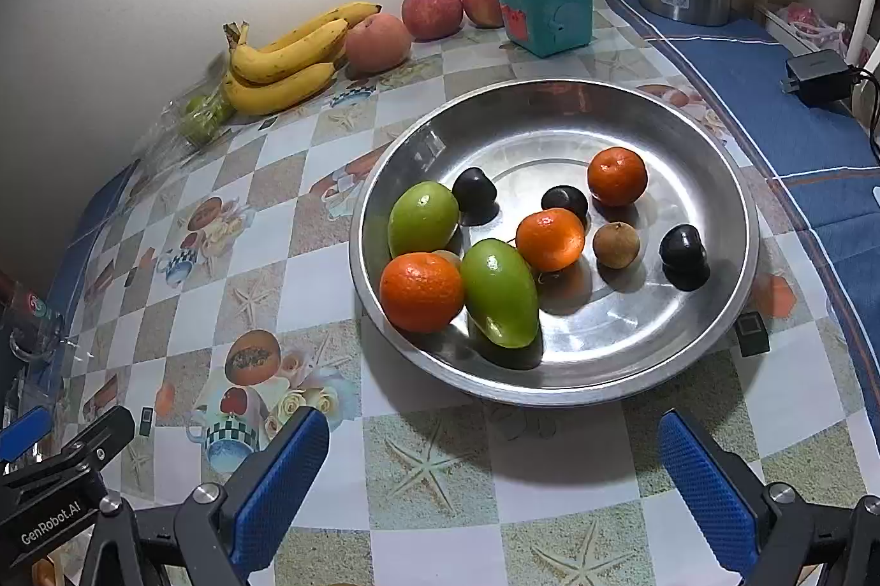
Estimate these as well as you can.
Query: If a camera held a short fixed distance away must tile images to capture a whole object, which of the metal dish @ <618, 333> or the orange @ <419, 284> would need fewer tiles?
Result: the orange
Query: Which would hide a smaller part of the camera image when carried close to the lens, the metal dish @ <618, 333> or the orange @ <419, 284>?
Result: the orange
